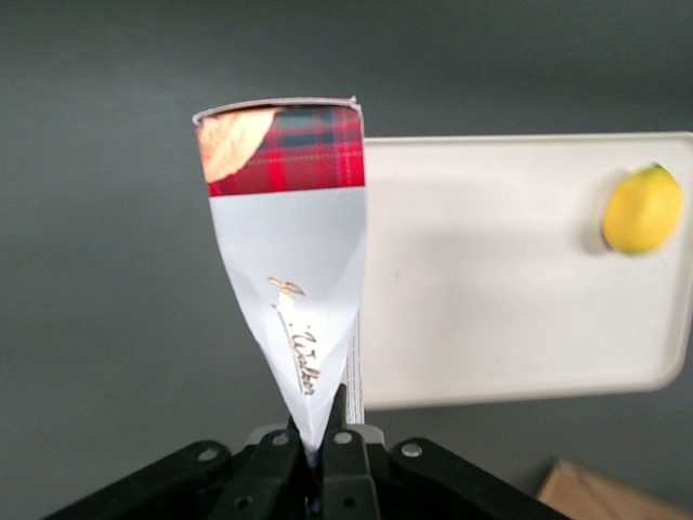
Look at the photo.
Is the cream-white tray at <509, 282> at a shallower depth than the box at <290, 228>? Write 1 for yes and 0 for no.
0
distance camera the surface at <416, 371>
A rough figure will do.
Roughly 44 centimeters from the viewpoint.
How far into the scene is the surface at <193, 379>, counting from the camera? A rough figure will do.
About 42 centimeters from the camera.
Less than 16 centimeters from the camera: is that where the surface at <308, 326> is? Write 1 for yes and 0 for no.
1
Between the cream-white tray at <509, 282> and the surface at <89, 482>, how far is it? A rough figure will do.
That's roughly 48 centimeters.
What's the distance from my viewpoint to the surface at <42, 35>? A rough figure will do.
That's 34 centimeters.
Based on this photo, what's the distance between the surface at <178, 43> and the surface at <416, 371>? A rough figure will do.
I'd say 38 centimeters.
